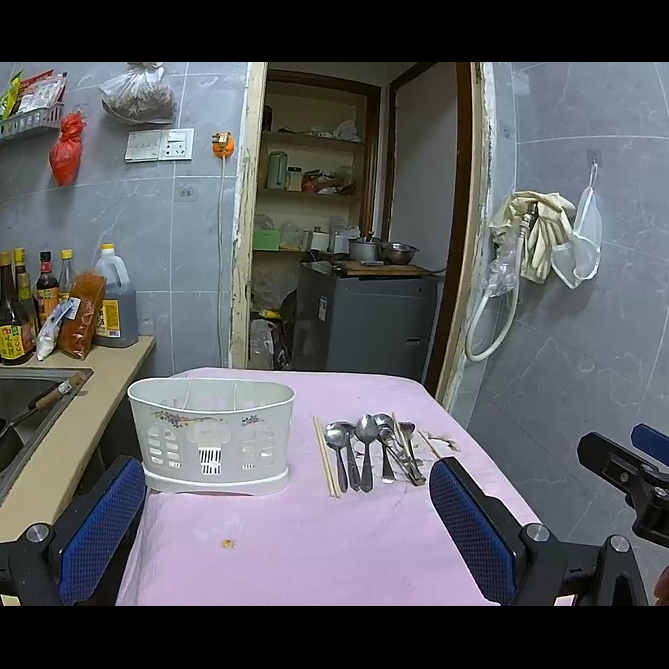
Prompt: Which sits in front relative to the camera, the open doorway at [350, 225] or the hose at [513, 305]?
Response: the hose

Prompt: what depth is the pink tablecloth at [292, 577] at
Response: ~26.7 cm

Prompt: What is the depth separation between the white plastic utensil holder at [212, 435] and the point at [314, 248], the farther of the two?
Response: ~175.3 cm

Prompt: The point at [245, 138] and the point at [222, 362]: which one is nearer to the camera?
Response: the point at [245, 138]

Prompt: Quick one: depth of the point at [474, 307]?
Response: ~106.6 cm

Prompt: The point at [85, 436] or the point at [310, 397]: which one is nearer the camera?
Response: the point at [85, 436]

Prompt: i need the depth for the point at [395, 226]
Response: ~193.2 cm

